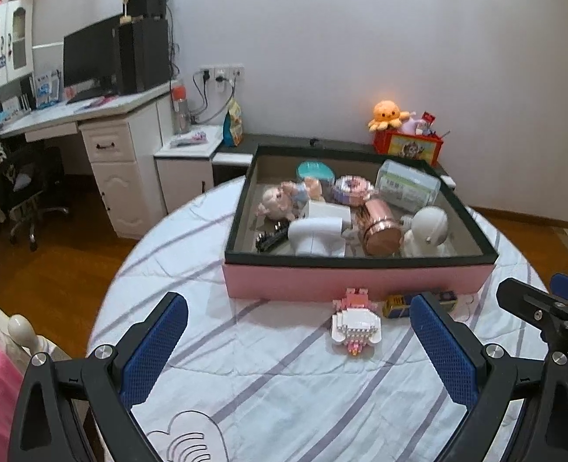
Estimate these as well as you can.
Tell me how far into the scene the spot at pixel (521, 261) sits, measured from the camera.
Maybe 29 centimetres.
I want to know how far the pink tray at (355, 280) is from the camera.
23 centimetres.
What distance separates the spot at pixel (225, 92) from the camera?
Looks like 129 centimetres.
